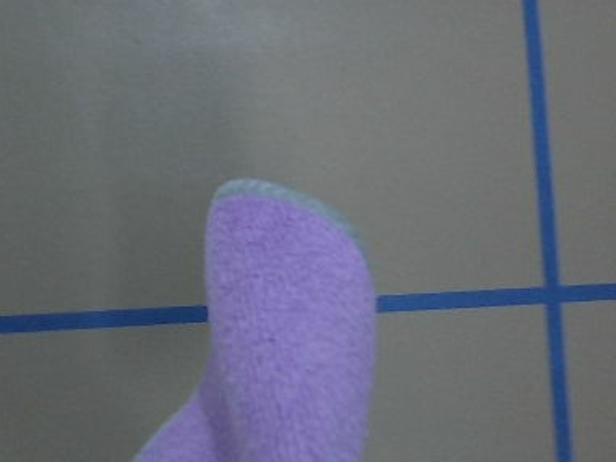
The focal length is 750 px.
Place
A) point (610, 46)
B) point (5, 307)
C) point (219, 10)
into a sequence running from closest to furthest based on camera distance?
1. point (5, 307)
2. point (219, 10)
3. point (610, 46)

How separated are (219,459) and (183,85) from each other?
0.266 m

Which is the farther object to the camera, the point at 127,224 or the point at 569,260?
the point at 569,260

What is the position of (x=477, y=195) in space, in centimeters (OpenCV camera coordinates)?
(10.2, -2.2, 46.5)

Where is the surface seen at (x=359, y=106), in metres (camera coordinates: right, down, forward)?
(0.031, -0.076, 0.458)

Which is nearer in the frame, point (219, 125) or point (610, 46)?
point (219, 125)

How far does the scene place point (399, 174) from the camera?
459 mm

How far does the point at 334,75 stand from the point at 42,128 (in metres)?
0.178

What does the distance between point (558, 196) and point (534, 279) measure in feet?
0.174

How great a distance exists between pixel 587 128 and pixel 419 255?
13.3 cm

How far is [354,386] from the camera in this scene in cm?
21.4

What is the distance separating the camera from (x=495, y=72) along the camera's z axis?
472mm

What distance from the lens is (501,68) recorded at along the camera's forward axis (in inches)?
18.60

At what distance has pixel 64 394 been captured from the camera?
1.381 feet

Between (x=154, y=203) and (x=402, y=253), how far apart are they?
0.151 meters

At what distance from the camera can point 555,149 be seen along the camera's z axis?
47.5cm

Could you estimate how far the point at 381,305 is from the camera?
0.452m

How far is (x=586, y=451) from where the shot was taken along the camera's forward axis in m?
0.466

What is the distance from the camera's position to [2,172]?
42.2 cm

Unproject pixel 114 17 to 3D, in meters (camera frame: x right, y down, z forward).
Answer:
(-0.116, -0.129, 0.438)

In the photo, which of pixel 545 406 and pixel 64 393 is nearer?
pixel 64 393

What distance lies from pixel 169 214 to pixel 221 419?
0.716ft

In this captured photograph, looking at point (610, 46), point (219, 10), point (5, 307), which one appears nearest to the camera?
point (5, 307)
